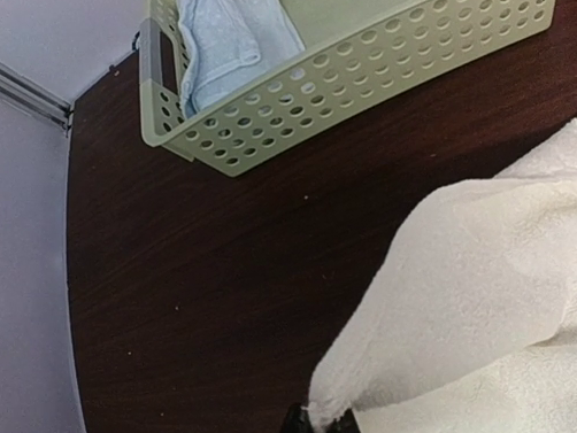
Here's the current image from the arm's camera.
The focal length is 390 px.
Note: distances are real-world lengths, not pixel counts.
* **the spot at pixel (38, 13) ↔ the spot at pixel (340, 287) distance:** 471 millimeters
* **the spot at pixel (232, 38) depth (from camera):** 253 millimeters
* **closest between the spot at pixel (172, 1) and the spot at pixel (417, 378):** The spot at pixel (417, 378)
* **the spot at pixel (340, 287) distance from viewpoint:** 232 millimeters
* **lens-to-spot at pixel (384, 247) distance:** 227 millimeters
